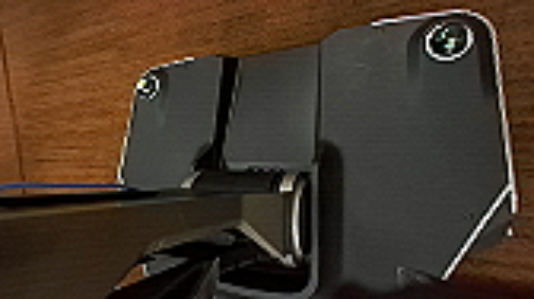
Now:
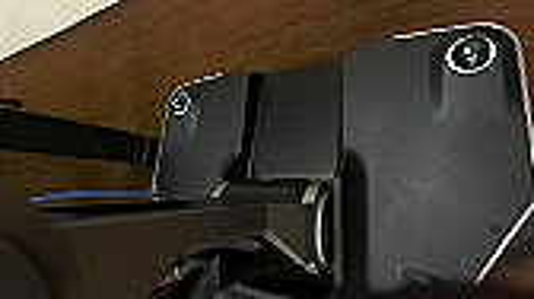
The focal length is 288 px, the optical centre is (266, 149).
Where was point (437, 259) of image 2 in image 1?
[411, 248]
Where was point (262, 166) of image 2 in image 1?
[236, 155]
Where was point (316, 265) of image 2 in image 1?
[293, 258]
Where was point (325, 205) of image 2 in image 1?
[303, 194]
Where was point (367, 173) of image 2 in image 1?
[343, 162]
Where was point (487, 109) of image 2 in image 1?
[463, 99]
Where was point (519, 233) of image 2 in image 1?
[490, 222]
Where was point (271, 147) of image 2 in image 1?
[246, 136]
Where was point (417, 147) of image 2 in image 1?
[394, 136]
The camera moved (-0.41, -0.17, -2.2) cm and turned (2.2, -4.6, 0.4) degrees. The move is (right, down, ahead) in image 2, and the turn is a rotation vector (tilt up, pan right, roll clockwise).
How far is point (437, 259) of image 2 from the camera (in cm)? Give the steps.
Same point in image 1: (411, 248)
Lens distortion: small
Without the rotation = (411, 248) rotated by (-2.2, 4.6, -0.4) degrees = (444, 264)
Disparity in x = 444 − 437 = 7 px, too small to triangulate
Depth by eye ≈ 36.5 cm
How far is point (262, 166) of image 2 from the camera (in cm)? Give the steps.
Same point in image 1: (236, 155)
Lens distortion: small
Without the rotation = (236, 155) rotated by (-2.2, 4.6, -0.4) degrees = (259, 166)
Disparity in x = 259 − 262 = -3 px, too small to triangulate
Depth by eye ≈ 54.6 cm
